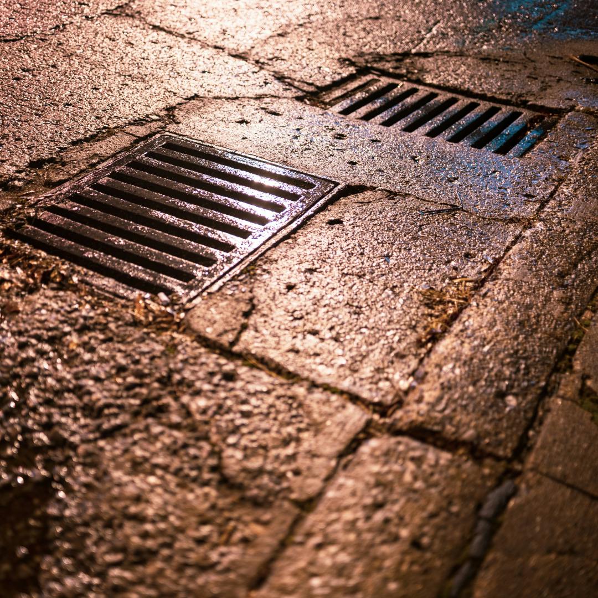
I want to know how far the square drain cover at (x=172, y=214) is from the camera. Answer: 1.43 metres from the camera.
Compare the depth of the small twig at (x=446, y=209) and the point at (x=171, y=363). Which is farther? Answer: It's the small twig at (x=446, y=209).
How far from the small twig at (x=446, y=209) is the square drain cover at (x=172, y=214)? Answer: approx 0.45 metres
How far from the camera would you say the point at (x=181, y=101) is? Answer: Roughly 1.75 metres from the viewpoint.
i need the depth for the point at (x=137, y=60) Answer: Its depth is about 1.93 metres.
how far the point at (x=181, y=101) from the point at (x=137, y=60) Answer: Estimated: 0.25 metres.
